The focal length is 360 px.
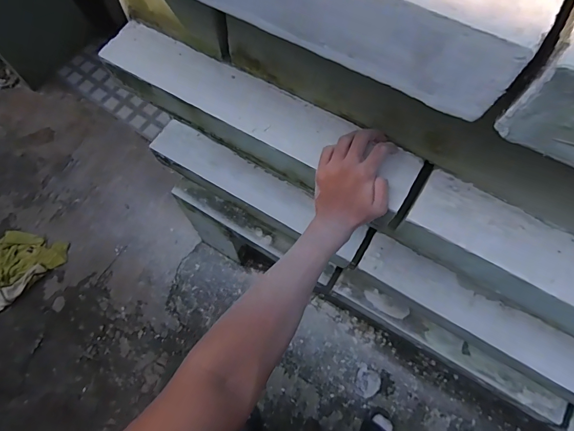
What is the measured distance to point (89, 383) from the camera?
1323 mm

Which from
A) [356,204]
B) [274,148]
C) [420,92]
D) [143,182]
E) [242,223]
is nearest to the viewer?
[420,92]

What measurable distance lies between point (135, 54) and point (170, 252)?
3.636 feet

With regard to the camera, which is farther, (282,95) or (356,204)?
(282,95)

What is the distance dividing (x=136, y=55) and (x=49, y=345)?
50.51 inches

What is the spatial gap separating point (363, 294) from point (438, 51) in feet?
2.678

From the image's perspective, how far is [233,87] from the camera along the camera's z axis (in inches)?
21.65

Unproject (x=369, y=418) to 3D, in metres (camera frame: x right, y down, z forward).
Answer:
(0.288, 0.724, 1.326)

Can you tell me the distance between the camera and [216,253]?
1518 mm

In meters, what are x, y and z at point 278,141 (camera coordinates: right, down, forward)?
(-0.014, -0.107, 0.526)

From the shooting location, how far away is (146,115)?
1811 mm

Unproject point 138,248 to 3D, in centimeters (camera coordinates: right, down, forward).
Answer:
(-66.4, 14.7, 156.0)

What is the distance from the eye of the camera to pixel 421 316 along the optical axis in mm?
977

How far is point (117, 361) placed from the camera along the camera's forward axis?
136.5 centimetres

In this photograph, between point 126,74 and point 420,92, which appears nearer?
point 420,92

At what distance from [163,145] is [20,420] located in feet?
3.962

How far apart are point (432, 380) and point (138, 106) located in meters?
1.775

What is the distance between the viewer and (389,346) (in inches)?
55.62

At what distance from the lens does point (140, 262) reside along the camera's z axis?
59.91 inches

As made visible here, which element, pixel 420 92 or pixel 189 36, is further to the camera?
pixel 189 36

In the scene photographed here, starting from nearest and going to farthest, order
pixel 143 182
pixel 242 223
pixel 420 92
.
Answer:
pixel 420 92, pixel 242 223, pixel 143 182

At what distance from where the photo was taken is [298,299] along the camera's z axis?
16.31 inches

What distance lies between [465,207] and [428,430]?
1.175m
